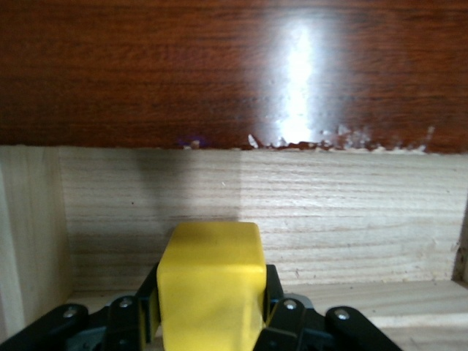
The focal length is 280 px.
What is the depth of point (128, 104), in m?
0.099
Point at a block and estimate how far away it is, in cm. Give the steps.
Location: (212, 281)
Opposite edges: (157, 286), (265, 286)
Size in pixels = 265 - 157 = 108 px
Physical size ≈ 4.9 cm
Distance from the camera = focal length * physical size / size in pixels = 280 * 4.9 / 108 = 12.7 cm
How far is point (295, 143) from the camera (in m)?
0.105
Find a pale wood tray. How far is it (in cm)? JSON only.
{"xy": [351, 219], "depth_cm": 21.0}
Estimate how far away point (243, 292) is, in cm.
12.8
